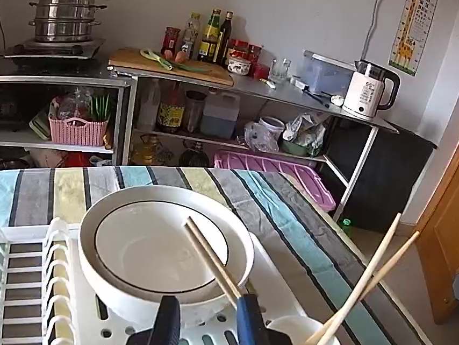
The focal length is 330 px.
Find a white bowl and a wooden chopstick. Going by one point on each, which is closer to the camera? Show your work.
White bowl: at (137, 256), depth ≈ 29.5 cm
Wooden chopstick: at (388, 266), depth ≈ 23.4 cm
Comparison: 23.4 < 29.5
Closer: wooden chopstick
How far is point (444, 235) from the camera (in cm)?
156.7
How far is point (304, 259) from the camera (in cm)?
42.6
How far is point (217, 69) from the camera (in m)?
1.207
